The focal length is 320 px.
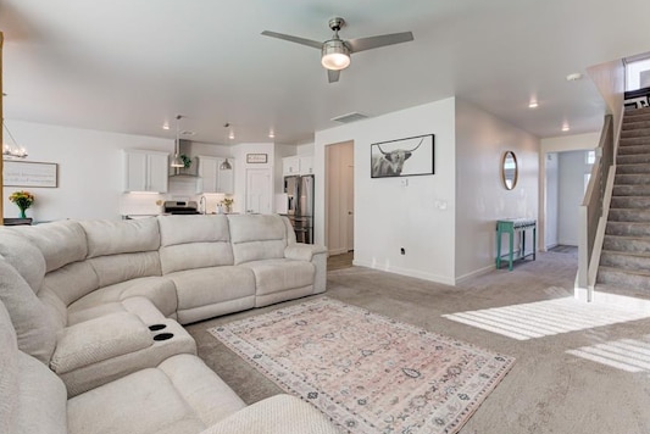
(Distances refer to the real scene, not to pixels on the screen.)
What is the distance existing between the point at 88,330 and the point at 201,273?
166 centimetres

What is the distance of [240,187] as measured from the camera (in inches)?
305

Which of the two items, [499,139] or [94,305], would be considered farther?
[499,139]

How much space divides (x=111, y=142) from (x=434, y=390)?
7.16 meters

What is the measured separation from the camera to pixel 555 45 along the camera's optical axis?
9.47ft

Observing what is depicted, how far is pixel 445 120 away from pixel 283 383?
12.8 ft

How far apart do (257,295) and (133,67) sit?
2789 mm

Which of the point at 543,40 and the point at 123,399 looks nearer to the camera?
the point at 123,399

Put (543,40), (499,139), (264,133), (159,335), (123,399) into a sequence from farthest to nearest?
(264,133), (499,139), (543,40), (159,335), (123,399)

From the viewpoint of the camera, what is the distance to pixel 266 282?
11.2 feet

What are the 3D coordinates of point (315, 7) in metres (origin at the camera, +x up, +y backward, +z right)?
(1.54, -2.28, -0.07)

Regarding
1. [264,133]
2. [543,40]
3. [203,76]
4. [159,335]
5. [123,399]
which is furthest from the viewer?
[264,133]

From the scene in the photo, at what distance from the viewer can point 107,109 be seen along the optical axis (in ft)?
15.9

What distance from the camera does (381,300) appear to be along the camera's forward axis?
12.3ft

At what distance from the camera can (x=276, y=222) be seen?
13.9 ft

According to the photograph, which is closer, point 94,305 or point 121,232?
point 94,305

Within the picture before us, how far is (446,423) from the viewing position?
1.73 meters

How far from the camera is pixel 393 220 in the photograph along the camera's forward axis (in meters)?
5.20

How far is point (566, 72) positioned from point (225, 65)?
371 centimetres

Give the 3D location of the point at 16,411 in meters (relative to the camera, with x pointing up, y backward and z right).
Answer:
(-0.44, -0.74, -0.70)

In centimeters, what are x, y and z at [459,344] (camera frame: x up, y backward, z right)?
(-101, -262, 107)

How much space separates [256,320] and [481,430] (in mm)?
2031

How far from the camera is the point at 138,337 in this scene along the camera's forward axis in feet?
4.94
